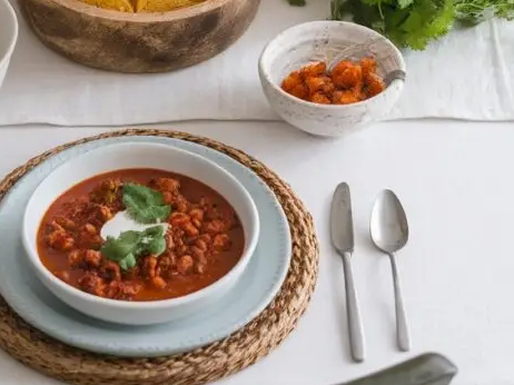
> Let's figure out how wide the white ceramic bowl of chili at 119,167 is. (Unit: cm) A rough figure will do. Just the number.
21
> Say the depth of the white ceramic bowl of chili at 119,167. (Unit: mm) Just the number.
1908
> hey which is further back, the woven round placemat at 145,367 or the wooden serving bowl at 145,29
wooden serving bowl
